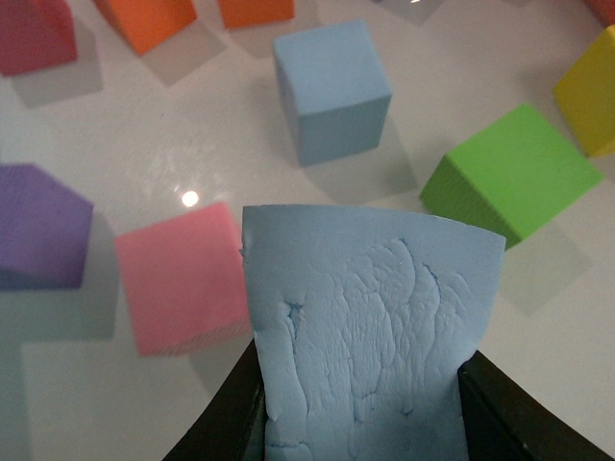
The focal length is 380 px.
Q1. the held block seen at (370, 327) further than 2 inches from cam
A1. yes

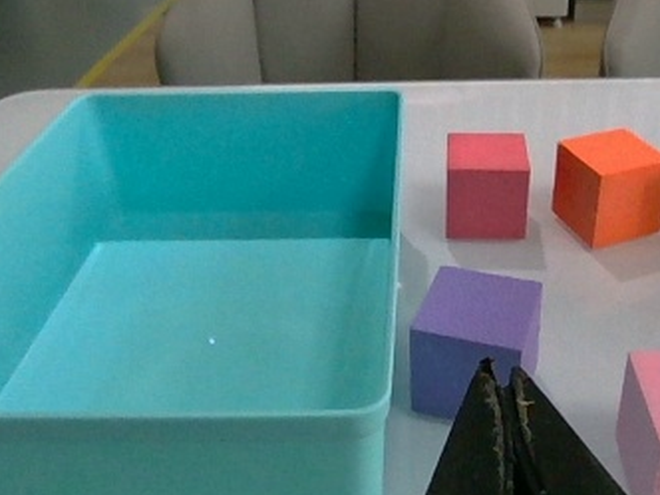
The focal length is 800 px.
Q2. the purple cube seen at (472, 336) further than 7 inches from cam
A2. yes

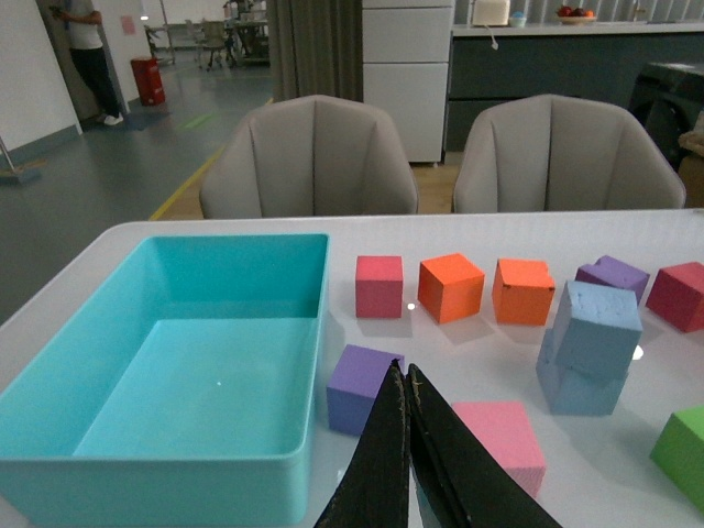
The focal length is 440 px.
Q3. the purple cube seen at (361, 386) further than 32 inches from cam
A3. no

